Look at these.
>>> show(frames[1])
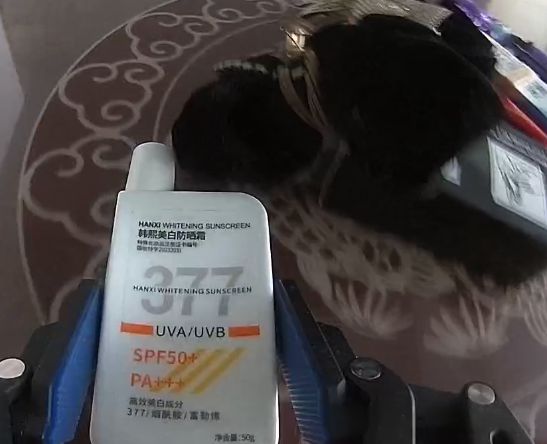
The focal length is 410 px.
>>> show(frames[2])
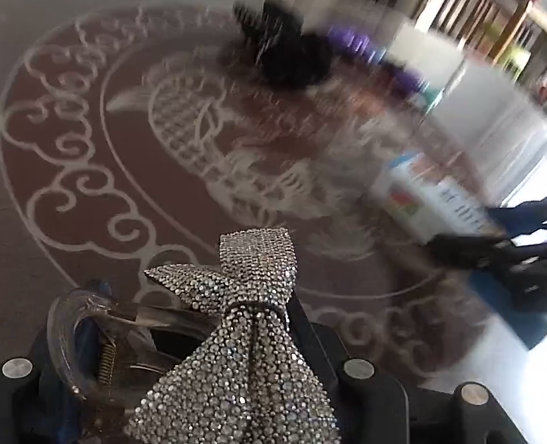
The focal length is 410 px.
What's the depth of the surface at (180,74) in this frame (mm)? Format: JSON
{"value_mm": 247}
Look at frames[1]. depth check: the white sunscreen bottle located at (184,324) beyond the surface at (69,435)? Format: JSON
{"value": true}
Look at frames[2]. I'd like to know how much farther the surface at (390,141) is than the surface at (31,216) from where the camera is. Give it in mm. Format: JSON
{"value_mm": 157}
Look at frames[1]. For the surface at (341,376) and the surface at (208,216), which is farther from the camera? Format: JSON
{"value": "surface at (208,216)"}
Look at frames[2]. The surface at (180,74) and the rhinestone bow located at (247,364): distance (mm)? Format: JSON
{"value_mm": 217}
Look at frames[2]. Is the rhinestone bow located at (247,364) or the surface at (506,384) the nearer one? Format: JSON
{"value": "rhinestone bow located at (247,364)"}
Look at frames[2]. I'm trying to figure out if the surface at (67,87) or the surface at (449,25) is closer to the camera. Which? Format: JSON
{"value": "surface at (67,87)"}
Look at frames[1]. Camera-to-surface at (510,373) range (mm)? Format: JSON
{"value_mm": 137}
